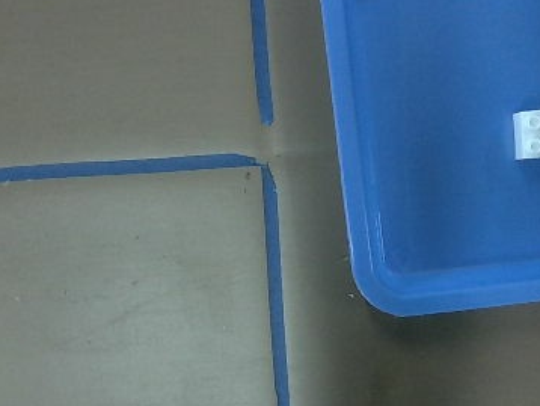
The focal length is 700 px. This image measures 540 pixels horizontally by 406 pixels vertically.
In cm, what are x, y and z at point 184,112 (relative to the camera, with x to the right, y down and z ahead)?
(-6.0, -6.4, 50.3)

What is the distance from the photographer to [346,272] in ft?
1.638

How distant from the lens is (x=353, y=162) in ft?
1.519

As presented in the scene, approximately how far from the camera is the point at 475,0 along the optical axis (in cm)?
48.4

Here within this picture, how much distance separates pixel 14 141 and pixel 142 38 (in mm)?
117

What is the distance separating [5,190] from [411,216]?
0.291 metres

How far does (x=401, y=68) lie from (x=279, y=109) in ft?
0.296

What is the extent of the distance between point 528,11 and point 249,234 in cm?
25.0

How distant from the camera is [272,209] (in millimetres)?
501

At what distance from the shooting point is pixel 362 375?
0.501 meters

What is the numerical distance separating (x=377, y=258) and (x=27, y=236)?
0.252m

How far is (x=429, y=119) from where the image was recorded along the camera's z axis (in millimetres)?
490

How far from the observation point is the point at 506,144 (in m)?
0.487

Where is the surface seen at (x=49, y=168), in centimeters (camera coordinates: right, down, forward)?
(-15.7, -2.4, 51.1)

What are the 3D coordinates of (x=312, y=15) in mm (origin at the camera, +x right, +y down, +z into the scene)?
(30, -130, 494)

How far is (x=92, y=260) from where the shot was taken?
1.678 ft

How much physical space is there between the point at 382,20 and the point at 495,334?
0.238m

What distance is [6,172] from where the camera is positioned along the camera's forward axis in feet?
1.683
